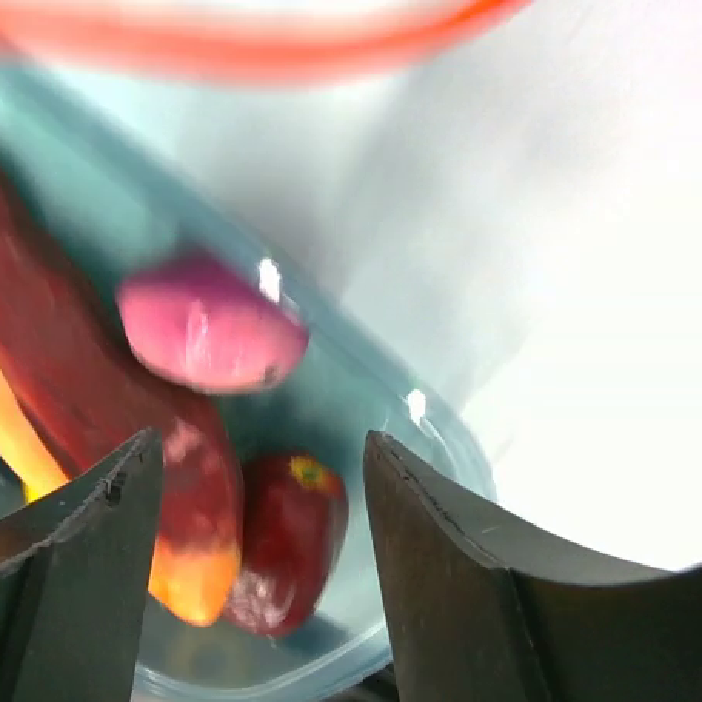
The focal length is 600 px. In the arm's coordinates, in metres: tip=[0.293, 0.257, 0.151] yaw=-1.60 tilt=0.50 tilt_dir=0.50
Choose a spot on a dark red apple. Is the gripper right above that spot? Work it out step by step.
Dark red apple: at (287, 539)
Where the gripper would land: (345, 274)
Gap right in the image ≈ -0.011 m
Gap up in the image ≈ -0.106 m
Image right, in the arm's axes = (cos(yaw), sin(yaw)) = (cos(-1.60), sin(-1.60)) = (-0.029, -1.000)
Image up, in the arm's axes = (-sin(yaw), cos(yaw)) = (1.000, -0.029)
Move = gap right * image right + gap up * image up = -0.011 * (-0.029, -1.000) + (-0.106) * (1.000, -0.029) = (-0.106, 0.014) m
New position = tip + move = (0.293, 0.257) + (-0.106, 0.014) = (0.187, 0.271) m
Length of the move = sqrt((-0.106)^2 + 0.014^2) = 0.107 m
Lined up (within 0.02 m)? 0.107 >= 0.02, so no
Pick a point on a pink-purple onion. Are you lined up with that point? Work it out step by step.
Pink-purple onion: at (210, 327)
Where the gripper would land: (345, 274)
Gap right in the image ≈ -0.037 m
Gap up in the image ≈ -0.001 m
Image right, in the arm's axes = (cos(yaw), sin(yaw)) = (cos(-1.60), sin(-1.60)) = (-0.029, -1.000)
Image up, in the arm's axes = (-sin(yaw), cos(yaw)) = (1.000, -0.029)
Move = gap right * image right + gap up * image up = -0.037 * (-0.029, -1.000) + (-0.001) * (1.000, -0.029) = (0.000, 0.037) m
New position = tip + move = (0.293, 0.257) + (0.000, 0.037) = (0.293, 0.294) m
Length of the move = sqrt(0.000^2 + 0.037^2) = 0.037 m
Lined up (within 0.02 m)? 0.037 >= 0.02, so no
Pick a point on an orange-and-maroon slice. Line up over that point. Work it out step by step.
Orange-and-maroon slice: at (31, 340)
Where the gripper would land: (345, 274)
Gap right in the image ≈ -0.131 m
Gap up in the image ≈ -0.027 m
Image right, in the arm's axes = (cos(yaw), sin(yaw)) = (cos(-1.60), sin(-1.60)) = (-0.029, -1.000)
Image up, in the arm's axes = (-sin(yaw), cos(yaw)) = (1.000, -0.029)
Move = gap right * image right + gap up * image up = -0.131 * (-0.029, -1.000) + (-0.027) * (1.000, -0.029) = (-0.023, 0.132) m
New position = tip + move = (0.293, 0.257) + (-0.023, 0.132) = (0.270, 0.389) m
Length of the move = sqrt((-0.023)^2 + 0.132^2) = 0.134 m
Lined up before the move (within 0.02 m)? 0.134 >= 0.02, so no
